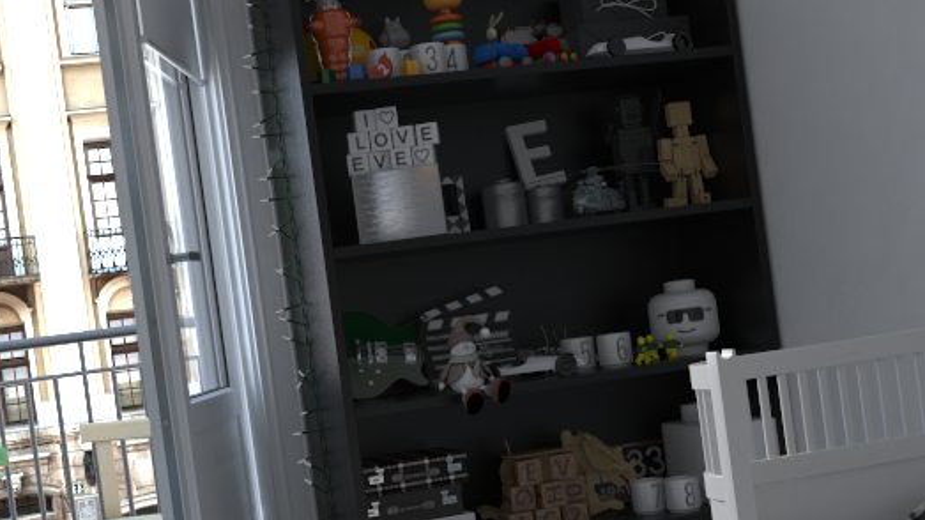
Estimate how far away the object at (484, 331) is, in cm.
324.9
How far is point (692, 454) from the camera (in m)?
3.192
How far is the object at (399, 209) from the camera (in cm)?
305.6
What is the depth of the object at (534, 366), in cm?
312.3
